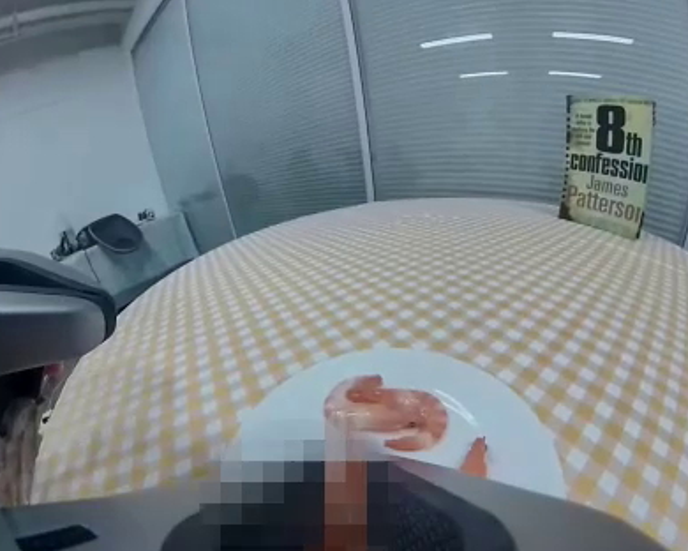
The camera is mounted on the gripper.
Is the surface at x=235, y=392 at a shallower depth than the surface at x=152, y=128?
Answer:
yes
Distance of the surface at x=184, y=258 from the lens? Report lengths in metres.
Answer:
2.126 m
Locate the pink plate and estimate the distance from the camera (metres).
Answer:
can't see any pink plate
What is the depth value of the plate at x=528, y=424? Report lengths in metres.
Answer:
0.098 m
